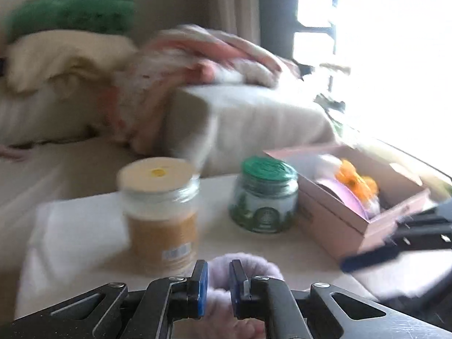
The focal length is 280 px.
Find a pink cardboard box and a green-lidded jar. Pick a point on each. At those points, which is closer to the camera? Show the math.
Pink cardboard box: at (355, 214), depth ≈ 26.4 cm
Green-lidded jar: at (265, 196), depth ≈ 30.0 cm
Compare the depths: 26.4 < 30.0
Closer to the camera: pink cardboard box
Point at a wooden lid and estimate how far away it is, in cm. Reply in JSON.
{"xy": [158, 173], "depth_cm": 24.8}
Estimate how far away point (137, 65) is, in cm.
63.1
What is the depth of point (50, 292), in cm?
23.1
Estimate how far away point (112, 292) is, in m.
0.081
